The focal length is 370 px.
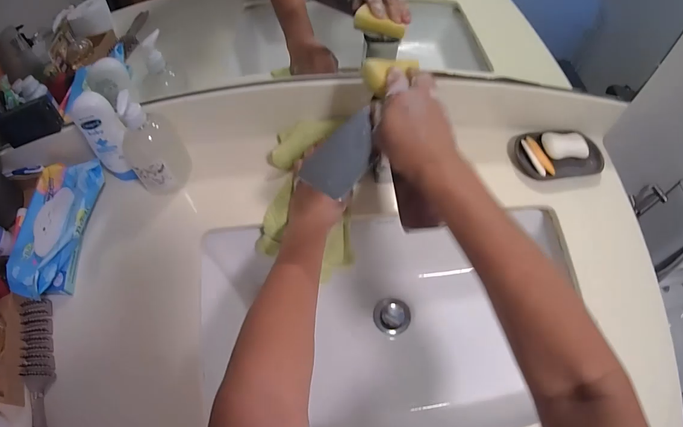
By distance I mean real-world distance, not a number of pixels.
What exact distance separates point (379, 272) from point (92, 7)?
0.99m

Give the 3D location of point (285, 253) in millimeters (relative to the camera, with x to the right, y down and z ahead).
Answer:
(-60, 42, 388)

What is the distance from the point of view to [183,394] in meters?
0.37

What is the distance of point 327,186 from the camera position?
348mm

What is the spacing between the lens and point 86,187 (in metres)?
0.45

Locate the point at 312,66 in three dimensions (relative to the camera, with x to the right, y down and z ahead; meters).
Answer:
(-0.049, -0.238, 0.567)

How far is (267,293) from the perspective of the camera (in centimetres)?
33.6

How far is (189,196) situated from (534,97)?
54.9 cm

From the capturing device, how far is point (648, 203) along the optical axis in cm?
78.4

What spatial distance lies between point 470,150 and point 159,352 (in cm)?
52.7

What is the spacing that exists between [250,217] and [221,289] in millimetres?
107

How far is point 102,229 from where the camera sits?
1.575ft

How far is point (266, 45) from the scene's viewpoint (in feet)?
2.85

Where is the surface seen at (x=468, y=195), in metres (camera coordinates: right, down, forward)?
(0.097, -0.015, 0.276)

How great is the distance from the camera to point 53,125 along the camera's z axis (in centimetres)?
43.5

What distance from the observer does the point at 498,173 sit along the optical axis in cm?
53.6
